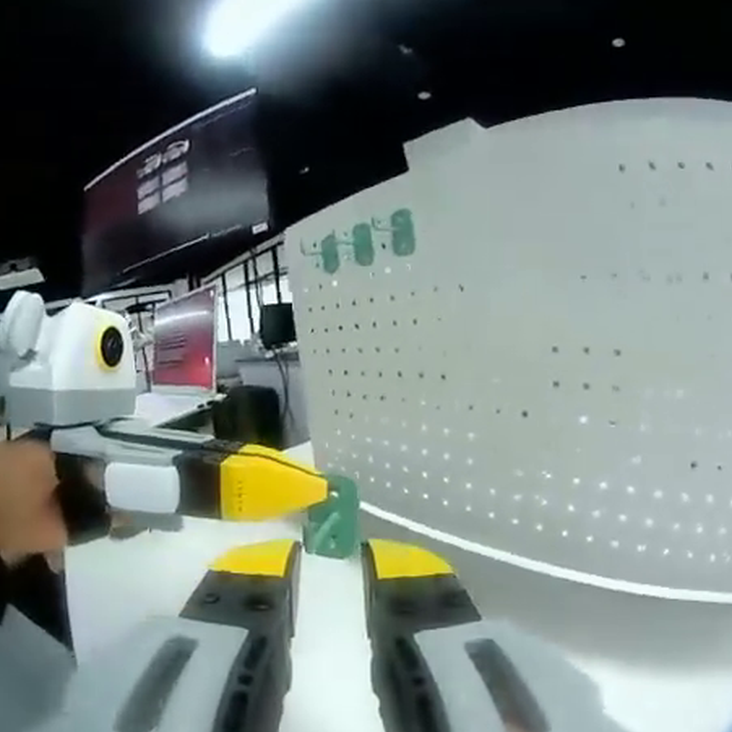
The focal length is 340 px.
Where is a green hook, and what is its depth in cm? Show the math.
Pixel: (333, 516)
Edge pixels: (305, 516), (359, 516)
Size in the image = 359 - 305 = 54 px
True size: about 2.4 cm
Depth = focal length * true size / size in the image = 340 * 2.4 / 54 = 15.1 cm
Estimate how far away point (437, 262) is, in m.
0.275
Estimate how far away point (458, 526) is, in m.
0.312
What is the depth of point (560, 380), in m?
0.214
